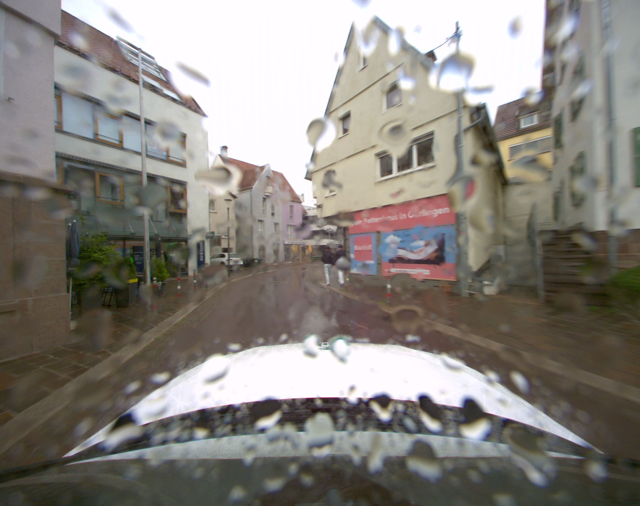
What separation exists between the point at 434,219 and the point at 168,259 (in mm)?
17341

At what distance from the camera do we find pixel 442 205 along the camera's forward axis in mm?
8026

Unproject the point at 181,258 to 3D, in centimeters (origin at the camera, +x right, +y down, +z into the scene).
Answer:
(-929, 45, 1560)

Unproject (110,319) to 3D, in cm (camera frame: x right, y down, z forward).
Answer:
(-484, 151, 543)

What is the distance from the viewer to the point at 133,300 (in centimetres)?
678

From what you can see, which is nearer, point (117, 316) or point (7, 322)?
point (7, 322)

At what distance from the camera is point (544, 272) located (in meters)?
6.25

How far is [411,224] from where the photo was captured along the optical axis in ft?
29.2

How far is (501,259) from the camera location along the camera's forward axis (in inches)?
382

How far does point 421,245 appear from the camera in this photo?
28.5 ft

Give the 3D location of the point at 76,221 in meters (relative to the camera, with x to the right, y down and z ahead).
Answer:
(-4.29, -0.51, 4.15)

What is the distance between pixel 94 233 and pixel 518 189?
21.0 metres

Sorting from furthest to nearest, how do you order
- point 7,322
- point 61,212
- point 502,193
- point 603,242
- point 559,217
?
point 502,193, point 559,217, point 603,242, point 61,212, point 7,322

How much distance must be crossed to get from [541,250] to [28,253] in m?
11.3

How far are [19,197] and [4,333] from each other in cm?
196

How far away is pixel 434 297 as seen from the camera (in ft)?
25.9

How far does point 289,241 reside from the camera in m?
35.1

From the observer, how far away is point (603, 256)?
18.7ft

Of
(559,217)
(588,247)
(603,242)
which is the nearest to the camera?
(603,242)

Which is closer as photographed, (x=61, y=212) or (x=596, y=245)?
(x=61, y=212)

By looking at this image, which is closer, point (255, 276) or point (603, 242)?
point (603, 242)

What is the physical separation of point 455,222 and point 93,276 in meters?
9.98

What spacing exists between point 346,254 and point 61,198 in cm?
915
